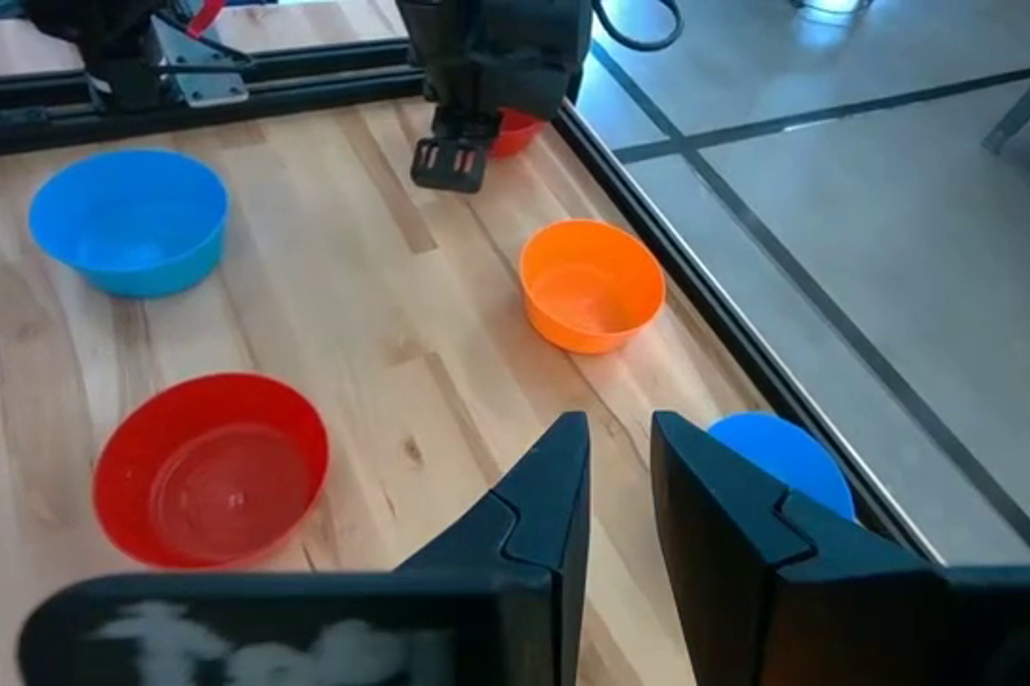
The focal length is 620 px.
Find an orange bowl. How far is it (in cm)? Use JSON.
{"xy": [592, 279], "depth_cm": 54.6}
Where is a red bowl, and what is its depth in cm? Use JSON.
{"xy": [210, 469], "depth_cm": 38.7}
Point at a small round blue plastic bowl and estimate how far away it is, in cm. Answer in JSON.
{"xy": [130, 208], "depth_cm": 47.2}
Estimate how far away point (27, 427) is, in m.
0.380
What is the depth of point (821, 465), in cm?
44.4
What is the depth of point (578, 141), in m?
0.646
